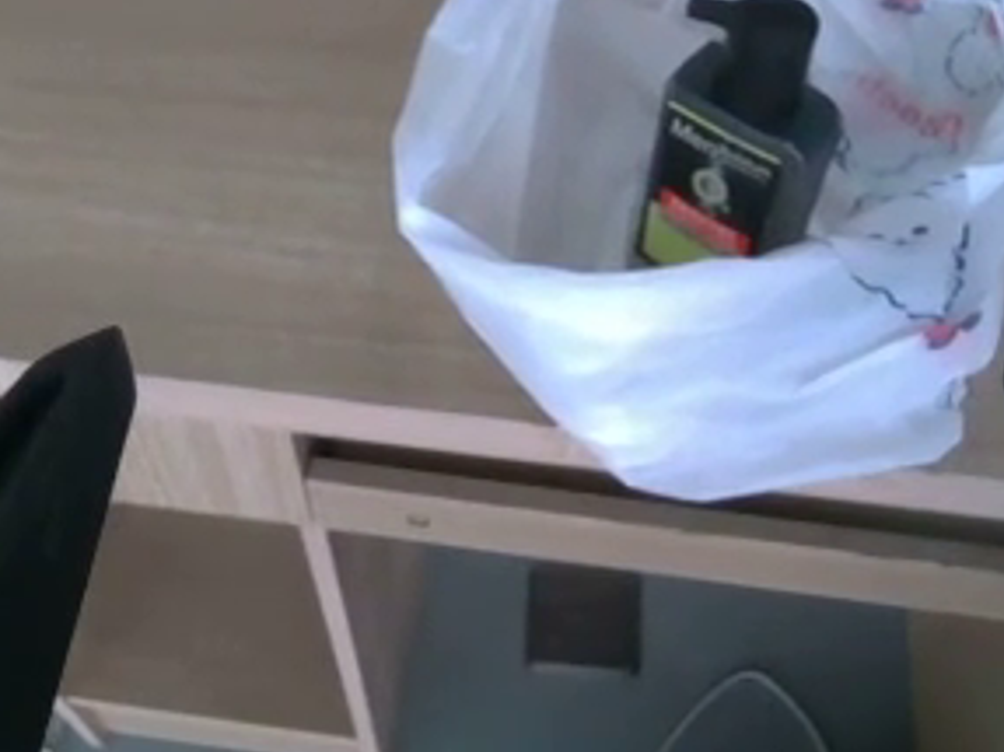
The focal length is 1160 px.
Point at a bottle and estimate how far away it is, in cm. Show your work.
Position in the image: (750, 141)
Edges: (663, 119), (838, 152)
Apparent size = sqrt((838 - 663)^2 + (152 - 119)^2) = 178 px
Real size: about 6.6 cm
Distance from the camera = focal length * real size / apparent size = 1160 * 6.6 / 178 = 43.0 cm
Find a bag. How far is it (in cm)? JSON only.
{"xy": [757, 372], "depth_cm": 39.9}
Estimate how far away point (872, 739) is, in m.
1.095
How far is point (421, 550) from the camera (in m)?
1.160
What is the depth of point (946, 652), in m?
1.033
